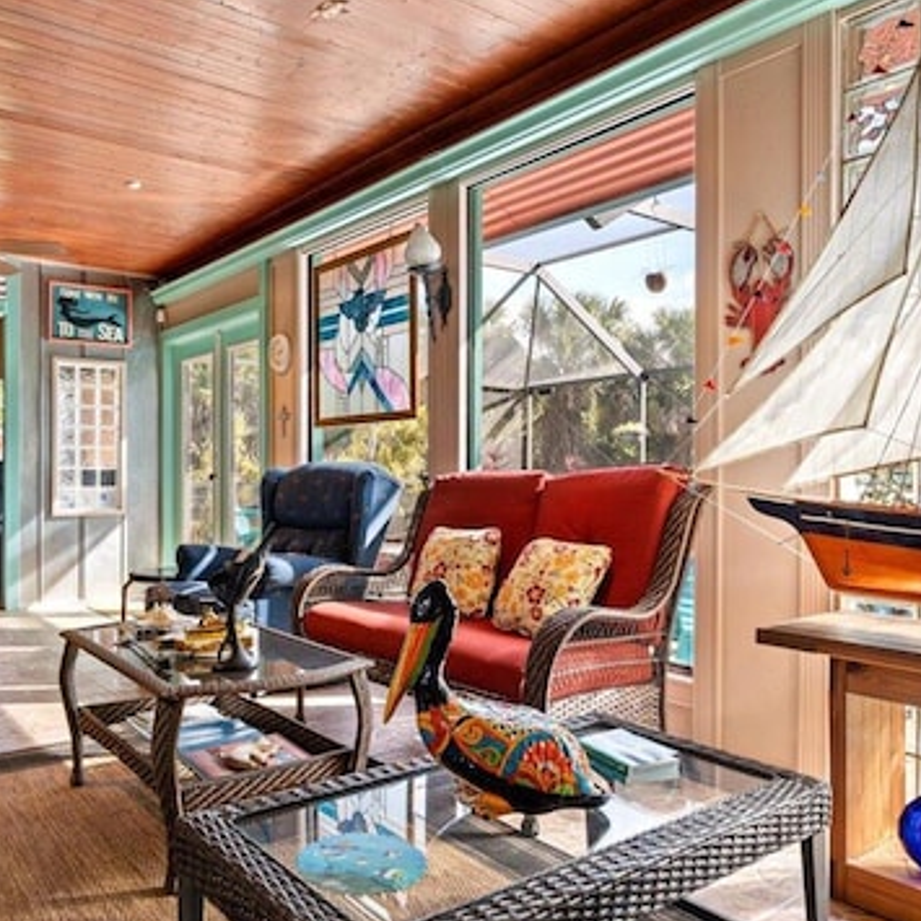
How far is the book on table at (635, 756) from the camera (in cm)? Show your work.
Opposite edges: (587, 757), (677, 752)
True size ≈ 16.8 cm
Size in pixels = √((677 - 587)² + (757 - 752)²) = 90 px
Focal length ≈ 860 px
Depth = focal length × true size / size in pixels = 860 × 16.8 / 90 = 160.5 cm
